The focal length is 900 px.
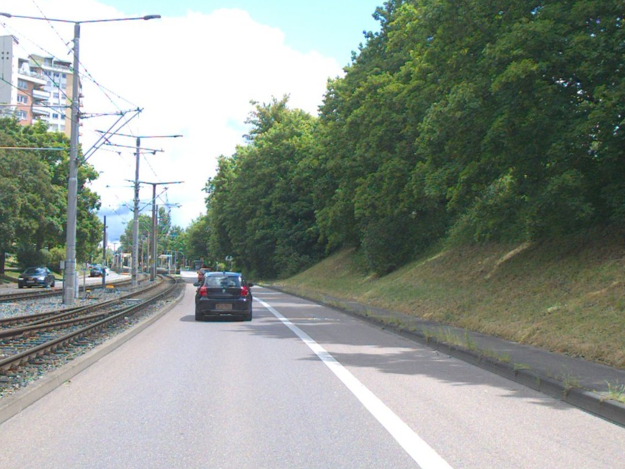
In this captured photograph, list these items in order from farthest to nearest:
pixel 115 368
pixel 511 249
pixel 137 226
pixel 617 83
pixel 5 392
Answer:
pixel 137 226 > pixel 511 249 > pixel 617 83 > pixel 115 368 > pixel 5 392

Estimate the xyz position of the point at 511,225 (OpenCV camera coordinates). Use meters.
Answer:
(7.38, -0.31, 34.09)

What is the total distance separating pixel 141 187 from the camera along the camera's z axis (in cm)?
6707

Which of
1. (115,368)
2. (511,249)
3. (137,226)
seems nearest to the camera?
(115,368)

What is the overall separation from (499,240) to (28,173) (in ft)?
137

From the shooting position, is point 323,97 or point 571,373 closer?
point 571,373

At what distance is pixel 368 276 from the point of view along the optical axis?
164 ft

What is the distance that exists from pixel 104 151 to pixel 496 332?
796 inches

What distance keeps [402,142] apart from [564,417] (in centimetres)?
3601

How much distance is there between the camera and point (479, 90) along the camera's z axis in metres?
25.7

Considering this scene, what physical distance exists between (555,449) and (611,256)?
15.7m

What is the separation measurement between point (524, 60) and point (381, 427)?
691 inches

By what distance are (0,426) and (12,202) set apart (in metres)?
53.8

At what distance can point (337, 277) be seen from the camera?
201ft

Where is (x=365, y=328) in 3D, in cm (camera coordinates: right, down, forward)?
(143, 241, 2431)

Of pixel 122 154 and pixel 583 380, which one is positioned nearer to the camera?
pixel 583 380

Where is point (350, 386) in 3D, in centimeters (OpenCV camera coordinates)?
(50, 193, 1201)

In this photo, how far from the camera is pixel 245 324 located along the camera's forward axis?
25006 mm

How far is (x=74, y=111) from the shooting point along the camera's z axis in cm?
3538

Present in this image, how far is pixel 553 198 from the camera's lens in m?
22.9

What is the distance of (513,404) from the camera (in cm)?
1066

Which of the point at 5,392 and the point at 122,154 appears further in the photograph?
the point at 122,154

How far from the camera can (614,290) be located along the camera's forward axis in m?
18.8
